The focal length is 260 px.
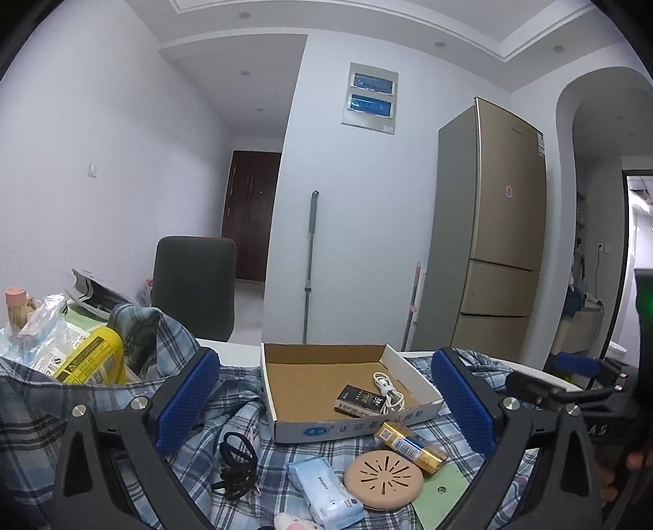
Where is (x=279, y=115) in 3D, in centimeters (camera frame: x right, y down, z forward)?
(-62.9, -201.1, 294.1)

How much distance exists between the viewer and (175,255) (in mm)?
869

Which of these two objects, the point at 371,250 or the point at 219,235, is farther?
the point at 219,235

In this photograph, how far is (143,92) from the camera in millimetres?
1265

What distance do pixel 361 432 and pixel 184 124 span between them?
2.95 m

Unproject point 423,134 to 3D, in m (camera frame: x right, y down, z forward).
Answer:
(0.621, -0.841, 1.392)

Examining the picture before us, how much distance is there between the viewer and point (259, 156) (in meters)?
3.85

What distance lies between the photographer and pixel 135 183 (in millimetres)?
1573

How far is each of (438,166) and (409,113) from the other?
40.3 cm

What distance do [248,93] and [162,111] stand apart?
1056mm

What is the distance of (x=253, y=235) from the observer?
13.086ft

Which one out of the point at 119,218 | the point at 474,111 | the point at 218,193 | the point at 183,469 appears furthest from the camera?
the point at 218,193

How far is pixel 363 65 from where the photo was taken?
4.260ft

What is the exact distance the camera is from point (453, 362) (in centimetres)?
9.0

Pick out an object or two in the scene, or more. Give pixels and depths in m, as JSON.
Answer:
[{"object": "round tan disc", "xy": [383, 480], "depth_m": 0.180}]

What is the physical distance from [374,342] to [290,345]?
48.67 inches

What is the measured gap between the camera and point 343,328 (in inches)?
59.50

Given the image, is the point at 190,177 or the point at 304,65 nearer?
the point at 304,65
